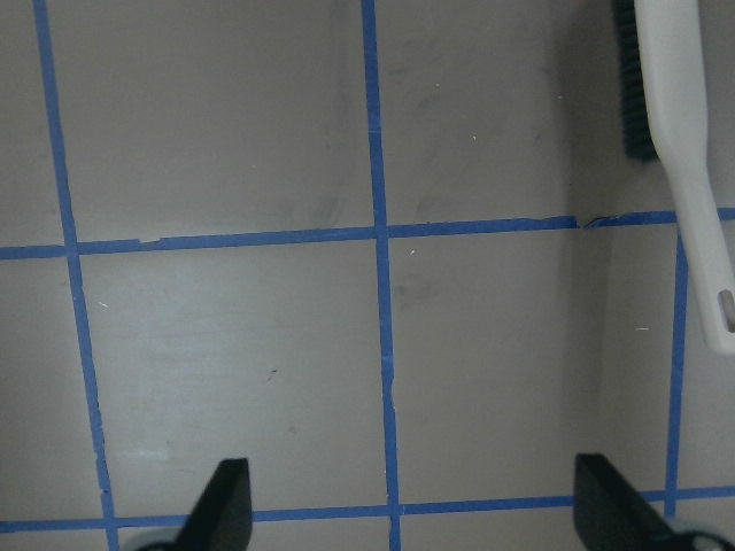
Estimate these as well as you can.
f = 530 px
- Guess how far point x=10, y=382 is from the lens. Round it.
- around 43 cm
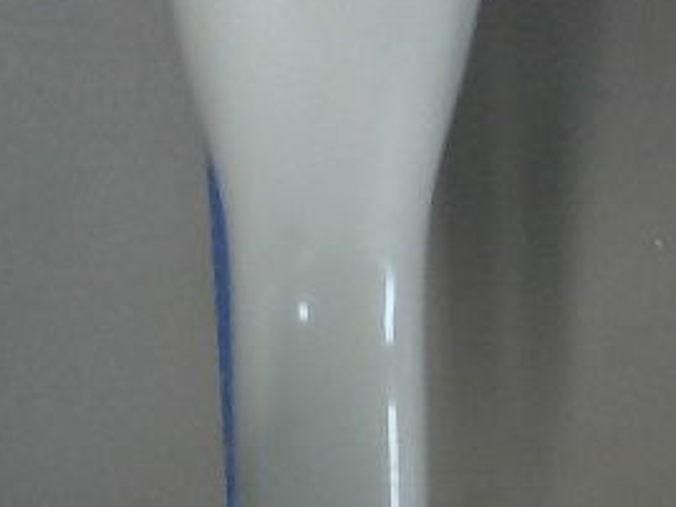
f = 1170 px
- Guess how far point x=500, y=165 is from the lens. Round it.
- around 24 cm
